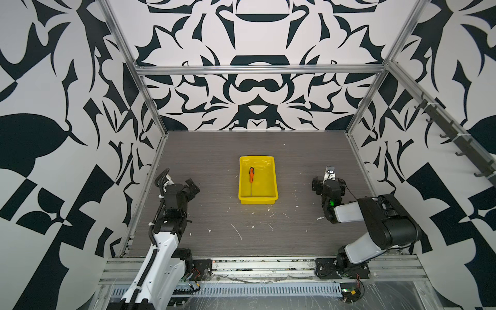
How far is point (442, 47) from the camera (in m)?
0.693
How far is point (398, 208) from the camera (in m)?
0.502
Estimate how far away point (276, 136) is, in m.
1.251
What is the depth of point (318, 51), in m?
0.906
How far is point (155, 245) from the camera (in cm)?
52.3
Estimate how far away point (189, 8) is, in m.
0.769
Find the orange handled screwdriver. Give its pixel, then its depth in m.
(251, 171), 1.019 m
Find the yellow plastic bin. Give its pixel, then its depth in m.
(257, 183), 0.996 m
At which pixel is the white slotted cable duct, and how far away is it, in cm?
(302, 289), 71.6 cm
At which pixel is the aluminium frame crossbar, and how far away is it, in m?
(138, 69), 0.933 m
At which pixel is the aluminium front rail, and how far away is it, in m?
(388, 269), 0.769 m
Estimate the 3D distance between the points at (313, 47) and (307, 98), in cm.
28.1
